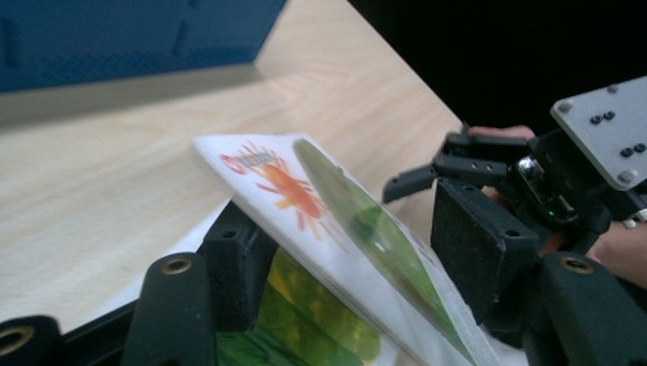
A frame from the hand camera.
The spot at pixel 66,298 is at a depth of 5.0 inches.
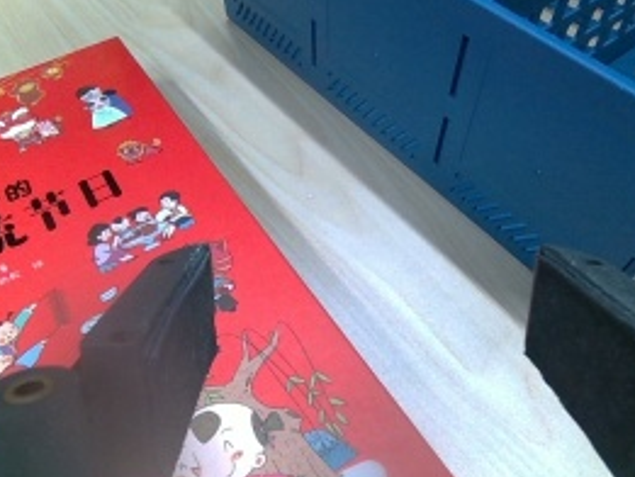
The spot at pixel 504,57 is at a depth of 6.4 inches.
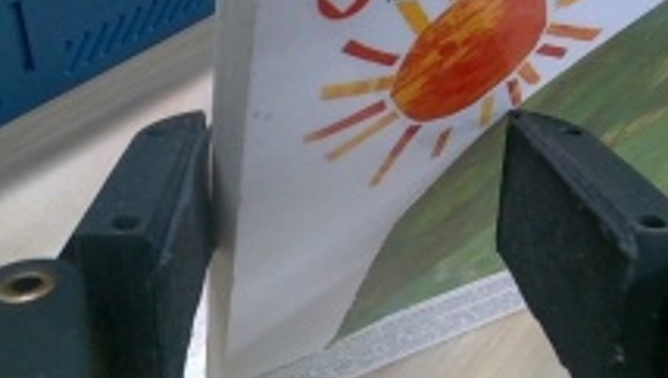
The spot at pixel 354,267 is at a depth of 4.6 inches.
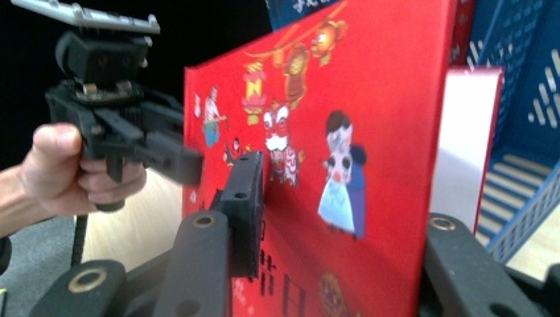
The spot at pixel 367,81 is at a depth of 3.3 inches.
